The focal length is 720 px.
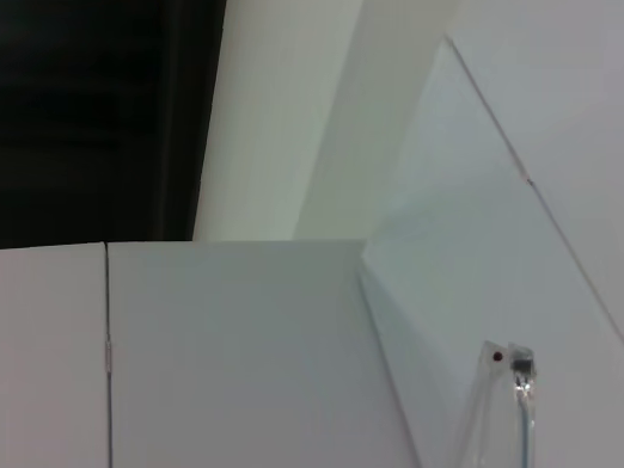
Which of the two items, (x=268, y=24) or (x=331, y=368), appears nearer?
(x=331, y=368)

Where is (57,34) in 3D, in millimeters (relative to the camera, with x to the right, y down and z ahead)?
(-881, -695, 2530)

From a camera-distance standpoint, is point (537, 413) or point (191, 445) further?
point (191, 445)

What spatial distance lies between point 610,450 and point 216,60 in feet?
6.898

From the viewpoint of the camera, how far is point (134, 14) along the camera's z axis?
2.502m

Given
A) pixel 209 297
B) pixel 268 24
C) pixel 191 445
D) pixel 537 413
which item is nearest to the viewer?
pixel 537 413

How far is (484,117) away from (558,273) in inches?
7.10

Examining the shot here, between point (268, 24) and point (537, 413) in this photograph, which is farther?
point (268, 24)

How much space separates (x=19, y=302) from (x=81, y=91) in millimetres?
1978

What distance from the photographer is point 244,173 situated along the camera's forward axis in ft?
6.369

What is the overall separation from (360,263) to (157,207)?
7.222ft

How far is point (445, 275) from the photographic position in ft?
2.505

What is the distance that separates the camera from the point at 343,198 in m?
1.254

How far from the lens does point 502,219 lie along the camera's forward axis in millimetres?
655

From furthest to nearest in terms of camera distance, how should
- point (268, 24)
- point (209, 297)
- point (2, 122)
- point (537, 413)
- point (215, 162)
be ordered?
point (2, 122)
point (215, 162)
point (268, 24)
point (209, 297)
point (537, 413)

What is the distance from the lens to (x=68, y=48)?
8.428 ft

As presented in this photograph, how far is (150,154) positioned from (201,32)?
664 mm

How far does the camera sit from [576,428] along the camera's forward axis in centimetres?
56.4

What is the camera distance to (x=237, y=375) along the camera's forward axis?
861mm

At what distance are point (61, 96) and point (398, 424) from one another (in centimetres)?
222.5

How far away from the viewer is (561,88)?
573 mm

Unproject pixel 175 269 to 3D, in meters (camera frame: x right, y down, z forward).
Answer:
(-0.180, 0.046, 0.949)

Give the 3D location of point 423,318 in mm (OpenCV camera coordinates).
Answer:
(126, 95, 817)
